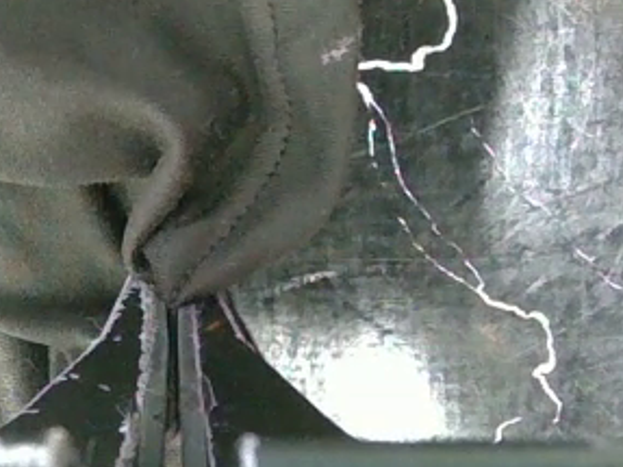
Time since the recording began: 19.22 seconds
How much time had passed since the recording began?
19.22 seconds had passed since the recording began.
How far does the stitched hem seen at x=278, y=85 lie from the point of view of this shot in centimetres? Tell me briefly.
It's roughly 13.6 cm from the lens.
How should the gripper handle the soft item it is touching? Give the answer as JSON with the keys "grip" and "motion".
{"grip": "pinch a fold firmly but gently", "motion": "lift slowly so it doesn't slip or snag"}
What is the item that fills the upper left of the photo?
Dark grey-green stitched fabric
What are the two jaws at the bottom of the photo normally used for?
Gripping and picking things up
